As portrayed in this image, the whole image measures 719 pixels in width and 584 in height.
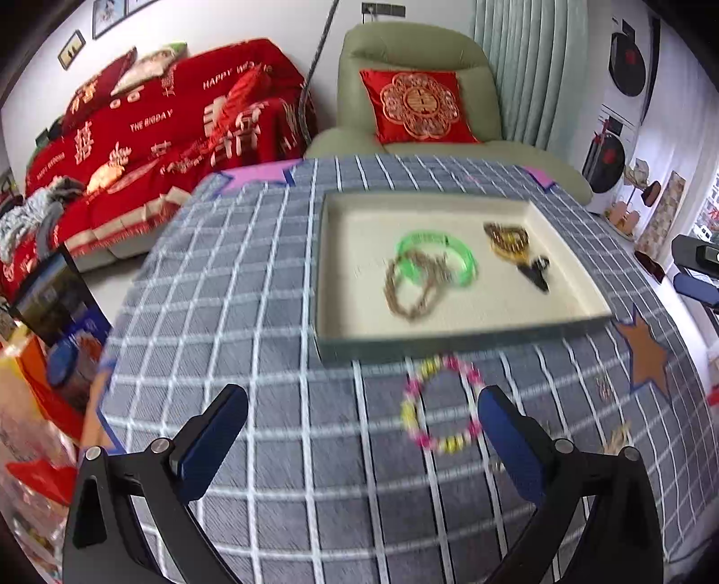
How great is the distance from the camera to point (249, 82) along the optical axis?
0.701 meters

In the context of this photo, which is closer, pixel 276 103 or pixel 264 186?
pixel 264 186

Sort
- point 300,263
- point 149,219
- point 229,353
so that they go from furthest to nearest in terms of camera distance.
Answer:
point 149,219, point 300,263, point 229,353

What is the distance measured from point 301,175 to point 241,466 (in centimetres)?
42.7

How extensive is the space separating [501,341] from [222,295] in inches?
10.03

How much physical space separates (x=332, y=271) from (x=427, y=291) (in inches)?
3.69

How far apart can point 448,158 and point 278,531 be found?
622mm

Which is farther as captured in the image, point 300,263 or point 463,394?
point 300,263

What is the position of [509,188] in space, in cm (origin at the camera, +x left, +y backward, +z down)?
(-26.8, -42.1, -21.8)

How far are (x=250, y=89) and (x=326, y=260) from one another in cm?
95.5

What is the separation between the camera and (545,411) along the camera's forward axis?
172 mm

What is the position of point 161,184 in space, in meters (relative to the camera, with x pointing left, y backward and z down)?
(0.742, -0.751, -0.455)

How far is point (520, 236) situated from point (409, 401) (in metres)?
0.236

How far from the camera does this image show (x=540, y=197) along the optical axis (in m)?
0.414

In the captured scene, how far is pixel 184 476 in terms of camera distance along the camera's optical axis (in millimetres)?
54

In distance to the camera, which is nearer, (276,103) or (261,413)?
(261,413)

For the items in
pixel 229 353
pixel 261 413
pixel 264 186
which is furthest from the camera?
pixel 264 186

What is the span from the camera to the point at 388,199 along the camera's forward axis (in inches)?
12.70

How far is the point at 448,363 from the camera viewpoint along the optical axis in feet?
0.653

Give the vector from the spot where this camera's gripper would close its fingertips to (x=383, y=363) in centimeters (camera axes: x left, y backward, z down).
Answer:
(-1.6, -7.3, 0.7)

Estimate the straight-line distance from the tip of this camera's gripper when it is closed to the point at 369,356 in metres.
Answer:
0.064

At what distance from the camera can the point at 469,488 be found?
14.2 cm

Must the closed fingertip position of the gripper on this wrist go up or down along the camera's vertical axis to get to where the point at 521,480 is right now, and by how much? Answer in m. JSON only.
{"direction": "down", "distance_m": 0.018}

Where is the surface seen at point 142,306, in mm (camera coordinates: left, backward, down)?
(244, -237, -2)

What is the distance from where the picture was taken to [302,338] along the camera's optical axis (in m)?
0.218

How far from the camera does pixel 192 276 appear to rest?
26.6cm

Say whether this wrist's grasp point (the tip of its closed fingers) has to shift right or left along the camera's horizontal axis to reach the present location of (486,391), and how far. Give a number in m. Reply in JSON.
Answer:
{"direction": "right", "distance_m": 0.050}
